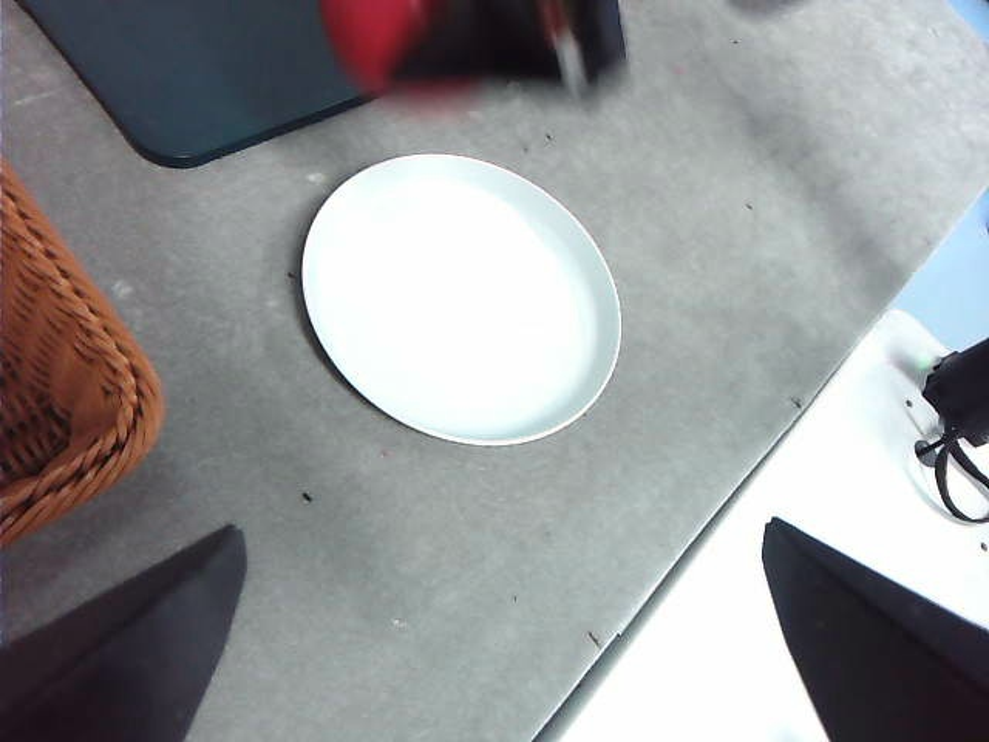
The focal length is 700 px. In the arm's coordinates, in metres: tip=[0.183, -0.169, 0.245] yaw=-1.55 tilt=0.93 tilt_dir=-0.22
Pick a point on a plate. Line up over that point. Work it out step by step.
Plate: pixel (462, 297)
Spot straight below the gripper: (360, 691)
Error right in the image ≈ 0.036 m
Error up in the image ≈ 0.209 m
Image right, in the arm's axes = (cos(yaw), sin(yaw)) = (cos(-1.55), sin(-1.55)) = (0.021, -1.000)
Image up, in the arm's axes = (-sin(yaw), cos(yaw)) = (1.000, 0.021)
Move = error right · image right + error up · image up = 0.036 · (0.021, -1.000) + 0.209 · (1.000, 0.021) = (0.210, -0.032) m
New position = tip + move = (0.183, -0.169) + (0.210, -0.032) = (0.393, -0.201) m
Distance to move = √(0.210² + (-0.032)²) = 0.212 m
Already lined up (within 0.02 m)? 0.212 ≥ 0.02, so no
